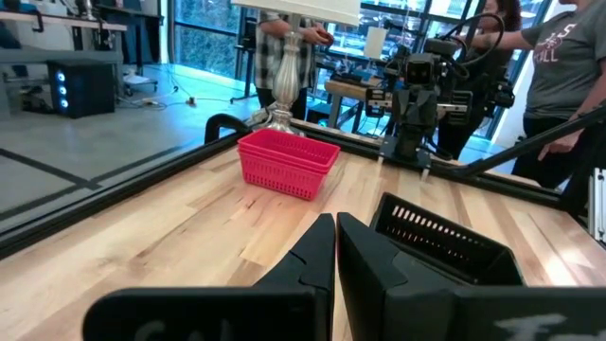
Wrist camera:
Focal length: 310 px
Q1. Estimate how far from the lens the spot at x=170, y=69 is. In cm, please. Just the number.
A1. 500.2

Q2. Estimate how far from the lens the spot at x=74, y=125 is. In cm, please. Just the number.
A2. 295.1

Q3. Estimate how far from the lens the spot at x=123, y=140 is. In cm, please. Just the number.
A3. 284.6

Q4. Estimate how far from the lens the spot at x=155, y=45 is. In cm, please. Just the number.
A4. 443.4

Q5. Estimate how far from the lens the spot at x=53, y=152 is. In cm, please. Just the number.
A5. 239.4

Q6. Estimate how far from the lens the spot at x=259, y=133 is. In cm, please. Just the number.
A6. 57.8

